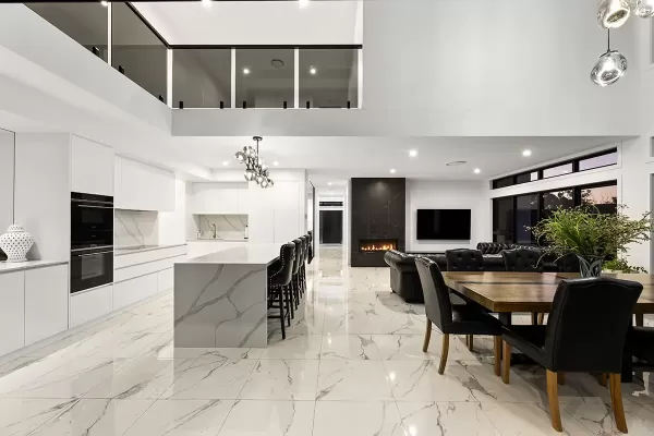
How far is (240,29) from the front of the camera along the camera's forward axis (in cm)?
661

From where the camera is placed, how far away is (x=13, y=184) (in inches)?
152

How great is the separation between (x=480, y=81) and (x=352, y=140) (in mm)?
1974

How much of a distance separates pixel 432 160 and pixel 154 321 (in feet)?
18.6

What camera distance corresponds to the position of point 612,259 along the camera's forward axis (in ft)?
16.8

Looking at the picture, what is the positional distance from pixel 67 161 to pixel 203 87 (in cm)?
203

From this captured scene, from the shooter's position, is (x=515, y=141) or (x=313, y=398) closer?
(x=313, y=398)

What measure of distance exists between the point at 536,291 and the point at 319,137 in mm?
3376

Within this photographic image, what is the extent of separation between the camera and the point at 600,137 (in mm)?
4988

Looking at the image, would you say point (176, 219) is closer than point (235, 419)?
No

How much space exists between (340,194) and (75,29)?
39.4 ft

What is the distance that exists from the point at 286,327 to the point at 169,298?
2.68 meters

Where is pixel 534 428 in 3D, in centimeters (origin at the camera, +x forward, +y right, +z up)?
(217, 133, -135)

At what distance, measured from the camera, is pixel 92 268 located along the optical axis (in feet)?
14.0

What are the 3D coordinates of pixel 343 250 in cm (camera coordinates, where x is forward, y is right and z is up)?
(1442, 72, -137)

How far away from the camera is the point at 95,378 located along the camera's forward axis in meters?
2.82

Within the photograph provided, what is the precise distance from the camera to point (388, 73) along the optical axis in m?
4.82

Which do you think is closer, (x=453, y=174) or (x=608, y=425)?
(x=608, y=425)

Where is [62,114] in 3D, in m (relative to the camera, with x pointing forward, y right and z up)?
(3.63, -2.84, 1.11)

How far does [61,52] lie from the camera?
3.00m

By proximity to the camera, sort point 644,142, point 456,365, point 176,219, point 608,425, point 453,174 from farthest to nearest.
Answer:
point 453,174 → point 176,219 → point 644,142 → point 456,365 → point 608,425

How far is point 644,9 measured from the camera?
2.08 meters

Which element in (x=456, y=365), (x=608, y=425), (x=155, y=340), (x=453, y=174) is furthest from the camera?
(x=453, y=174)
